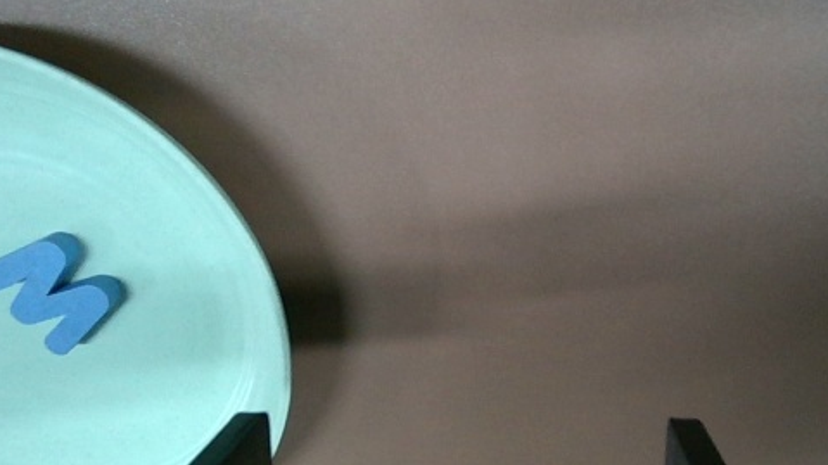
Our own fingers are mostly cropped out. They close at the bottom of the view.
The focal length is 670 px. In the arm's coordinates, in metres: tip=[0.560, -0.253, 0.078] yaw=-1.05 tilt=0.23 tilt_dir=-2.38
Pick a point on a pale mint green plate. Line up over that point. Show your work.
Pale mint green plate: pixel (59, 433)
Going straight down, the gripper lands at: (469, 296)
Gap right in the picture ≈ -0.155 m
Gap up in the picture ≈ -0.048 m
Picture right, in the arm's axes = (cos(yaw), sin(yaw)) = (cos(-1.05), sin(-1.05)) = (0.498, -0.867)
Picture up, in the arm's axes = (-sin(yaw), cos(yaw)) = (0.867, 0.498)
Move = gap right * picture right + gap up * picture up = -0.155 * (0.498, -0.867) + (-0.048) * (0.867, 0.498) = (-0.119, 0.110) m
Target = tip + move = (0.560, -0.253) + (-0.119, 0.110) = (0.441, -0.143) m
Distance to move = sqrt((-0.119)^2 + 0.110^2) = 0.162 m
Lined up before the move (within 0.02 m)? 0.162 >= 0.02, so no
